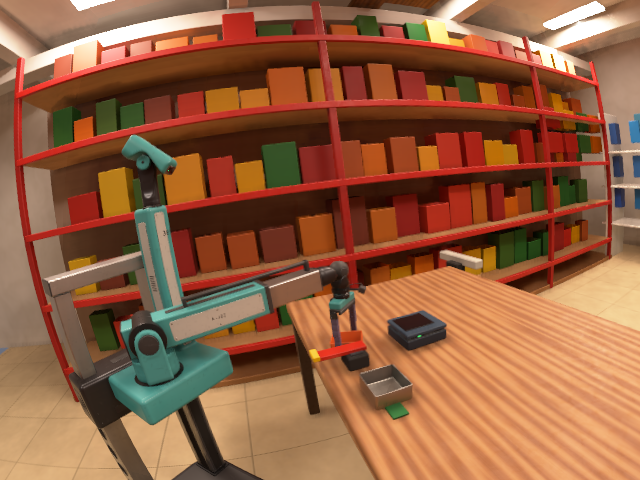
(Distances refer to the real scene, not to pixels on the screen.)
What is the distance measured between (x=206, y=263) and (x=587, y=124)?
519.0cm

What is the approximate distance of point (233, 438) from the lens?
1.757 m

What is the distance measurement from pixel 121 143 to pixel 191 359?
2032mm

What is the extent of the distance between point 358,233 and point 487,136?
6.998ft

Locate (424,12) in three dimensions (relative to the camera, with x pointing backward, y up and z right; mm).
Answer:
(-3316, 2888, 1327)

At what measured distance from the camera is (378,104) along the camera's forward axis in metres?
2.381

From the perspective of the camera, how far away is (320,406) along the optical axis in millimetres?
2036

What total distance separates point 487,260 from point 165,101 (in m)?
3.438

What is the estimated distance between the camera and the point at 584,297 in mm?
2743

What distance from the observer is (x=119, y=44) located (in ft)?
7.228

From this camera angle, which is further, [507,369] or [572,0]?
[572,0]

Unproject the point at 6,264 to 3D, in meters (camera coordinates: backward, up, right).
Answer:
(-2.980, -0.332, -4.243)

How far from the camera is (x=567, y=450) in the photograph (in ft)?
1.625

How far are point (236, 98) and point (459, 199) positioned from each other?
86.96 inches

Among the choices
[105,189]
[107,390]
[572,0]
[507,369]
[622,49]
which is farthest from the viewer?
[622,49]

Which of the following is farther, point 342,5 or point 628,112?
point 628,112

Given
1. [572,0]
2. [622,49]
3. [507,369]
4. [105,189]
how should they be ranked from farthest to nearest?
1. [622,49]
2. [572,0]
3. [105,189]
4. [507,369]

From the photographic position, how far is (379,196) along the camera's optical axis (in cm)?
315.1

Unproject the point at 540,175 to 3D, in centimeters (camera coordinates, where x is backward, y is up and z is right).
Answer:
(-372.0, 88.2, 301.6)

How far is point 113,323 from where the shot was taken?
2.430 m

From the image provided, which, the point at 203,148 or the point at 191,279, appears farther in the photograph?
the point at 203,148

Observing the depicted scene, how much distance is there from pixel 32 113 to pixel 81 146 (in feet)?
7.988

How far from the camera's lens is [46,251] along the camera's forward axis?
3153mm
